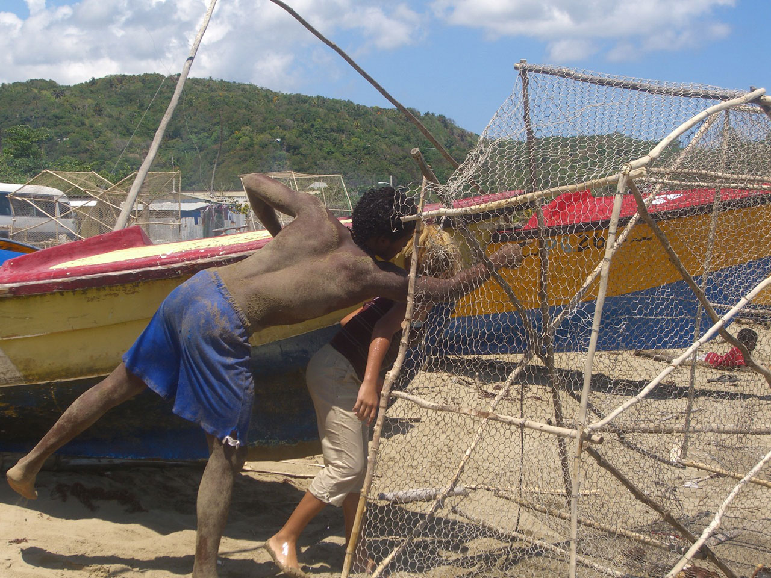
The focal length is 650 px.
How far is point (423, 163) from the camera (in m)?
2.678
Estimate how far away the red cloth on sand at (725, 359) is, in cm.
437.5
